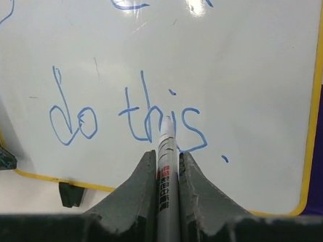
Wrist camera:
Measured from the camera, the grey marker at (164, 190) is 4.6 inches away.
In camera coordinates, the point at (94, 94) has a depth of 12.0 inches.
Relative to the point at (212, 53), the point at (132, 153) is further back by 2.7 inches.
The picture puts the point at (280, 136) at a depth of 9.9 inches.
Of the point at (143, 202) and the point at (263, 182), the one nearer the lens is the point at (143, 202).
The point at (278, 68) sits 9.2 inches from the camera.
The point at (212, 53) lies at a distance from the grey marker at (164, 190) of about 6.2 inches.
